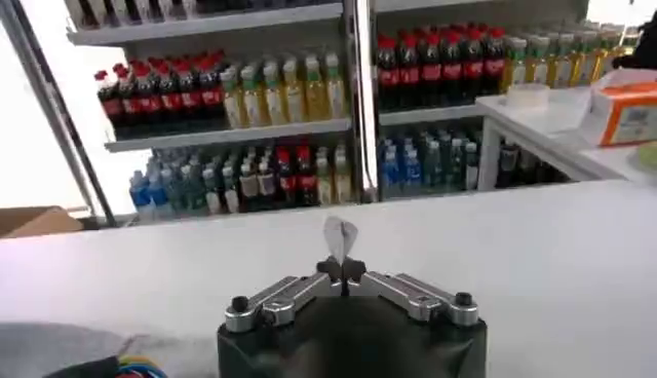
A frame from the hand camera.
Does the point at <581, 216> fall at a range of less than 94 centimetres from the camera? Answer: yes
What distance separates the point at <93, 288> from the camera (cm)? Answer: 38 centimetres
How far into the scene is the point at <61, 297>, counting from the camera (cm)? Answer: 37 centimetres
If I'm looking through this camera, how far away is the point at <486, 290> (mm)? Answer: 323 millimetres
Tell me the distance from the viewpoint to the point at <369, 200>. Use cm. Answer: 121 centimetres
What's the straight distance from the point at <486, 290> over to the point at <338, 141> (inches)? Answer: 45 inches
